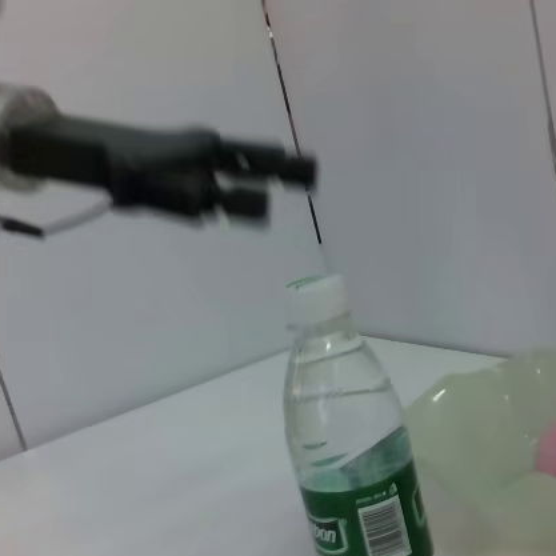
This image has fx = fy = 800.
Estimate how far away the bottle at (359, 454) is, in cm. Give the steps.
Physical span ≈ 5.8 cm
Edge pixels: (294, 471), (409, 442)
Span in the image = √((409 - 294)² + (471 - 442)²) = 119 px
Distance from the camera = focal length · physical span / span in the image = 800 · 5.8 / 119 = 39.0 cm
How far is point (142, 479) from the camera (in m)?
0.684
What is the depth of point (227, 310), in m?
0.956
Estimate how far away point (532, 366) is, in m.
0.573
